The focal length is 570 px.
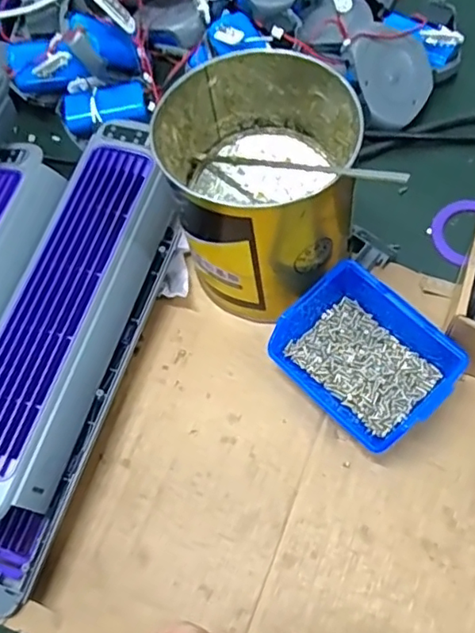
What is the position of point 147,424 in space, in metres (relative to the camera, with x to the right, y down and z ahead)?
(-0.063, 0.077, 0.402)

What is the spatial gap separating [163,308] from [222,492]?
14.6 cm

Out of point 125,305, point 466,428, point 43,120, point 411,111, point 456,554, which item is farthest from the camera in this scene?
point 43,120

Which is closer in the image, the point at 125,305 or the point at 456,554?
the point at 456,554

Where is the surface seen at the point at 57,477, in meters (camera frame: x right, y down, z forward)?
(-0.115, 0.104, 0.365)

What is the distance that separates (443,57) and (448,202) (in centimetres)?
12.6

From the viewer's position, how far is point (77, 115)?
0.52 m

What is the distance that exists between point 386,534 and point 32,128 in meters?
0.45

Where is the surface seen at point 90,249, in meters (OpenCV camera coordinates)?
(-0.111, -0.048, 0.457)

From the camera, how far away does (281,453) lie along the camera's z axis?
1.237 feet

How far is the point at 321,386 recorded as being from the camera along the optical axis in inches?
15.06

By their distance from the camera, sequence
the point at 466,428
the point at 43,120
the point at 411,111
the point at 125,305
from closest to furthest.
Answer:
the point at 466,428, the point at 125,305, the point at 411,111, the point at 43,120

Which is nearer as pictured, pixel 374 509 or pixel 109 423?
pixel 374 509

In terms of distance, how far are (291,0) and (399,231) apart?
0.21 m

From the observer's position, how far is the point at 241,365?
41.2cm

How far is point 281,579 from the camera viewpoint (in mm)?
343

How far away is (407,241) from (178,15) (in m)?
0.28

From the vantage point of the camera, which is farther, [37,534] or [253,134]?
[253,134]

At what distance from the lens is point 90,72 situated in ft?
1.64

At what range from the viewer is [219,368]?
41.3cm

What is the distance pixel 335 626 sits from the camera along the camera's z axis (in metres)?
0.33

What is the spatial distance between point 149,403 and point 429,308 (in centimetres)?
21.4

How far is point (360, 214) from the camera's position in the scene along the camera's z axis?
448mm
